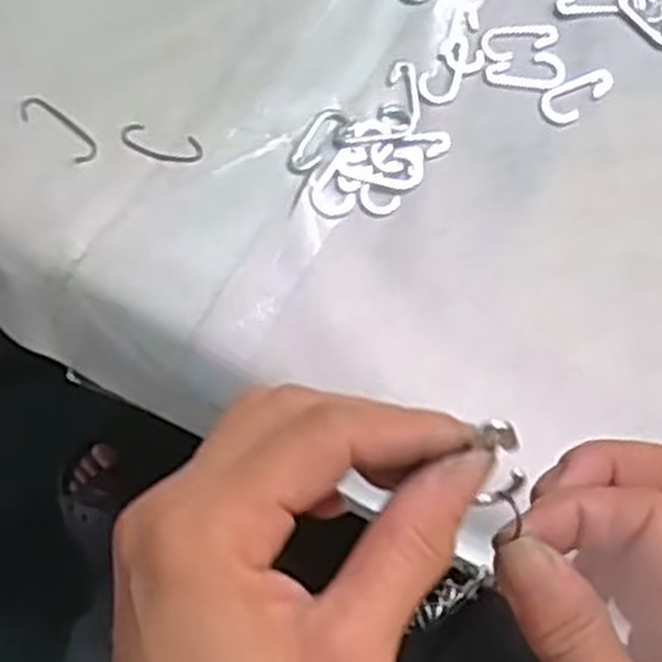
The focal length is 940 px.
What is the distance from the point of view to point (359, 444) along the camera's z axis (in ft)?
0.69

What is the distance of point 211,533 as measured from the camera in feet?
0.65

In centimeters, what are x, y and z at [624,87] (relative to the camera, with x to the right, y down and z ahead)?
(13.5, -11.2, 43.2)

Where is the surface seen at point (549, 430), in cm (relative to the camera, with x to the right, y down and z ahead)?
(8.7, 4.0, 37.6)

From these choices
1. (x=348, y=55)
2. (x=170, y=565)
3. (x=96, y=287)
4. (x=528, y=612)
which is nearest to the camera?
(x=170, y=565)

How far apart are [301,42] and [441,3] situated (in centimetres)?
7.0

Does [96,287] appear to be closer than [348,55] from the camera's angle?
Yes

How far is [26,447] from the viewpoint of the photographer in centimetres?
124.1

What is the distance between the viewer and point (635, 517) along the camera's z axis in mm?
234

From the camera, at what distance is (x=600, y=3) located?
446 millimetres

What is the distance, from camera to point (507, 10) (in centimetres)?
44.4

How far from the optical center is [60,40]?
1.388 feet

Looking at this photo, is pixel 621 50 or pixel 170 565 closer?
pixel 170 565

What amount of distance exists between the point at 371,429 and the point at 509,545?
1.97 inches

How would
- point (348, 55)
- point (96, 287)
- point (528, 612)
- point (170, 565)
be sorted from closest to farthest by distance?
point (170, 565)
point (528, 612)
point (96, 287)
point (348, 55)

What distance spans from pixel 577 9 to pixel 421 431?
30.3 cm

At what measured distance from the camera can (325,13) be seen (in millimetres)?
441

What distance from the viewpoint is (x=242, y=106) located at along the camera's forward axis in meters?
0.42

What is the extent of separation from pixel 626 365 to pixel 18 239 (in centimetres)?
25.8

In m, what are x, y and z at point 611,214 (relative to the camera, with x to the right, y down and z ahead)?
(0.123, -0.051, 0.412)

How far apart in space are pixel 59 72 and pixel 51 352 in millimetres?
125

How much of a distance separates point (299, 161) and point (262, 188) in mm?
21

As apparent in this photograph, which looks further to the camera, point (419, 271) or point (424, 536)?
point (419, 271)
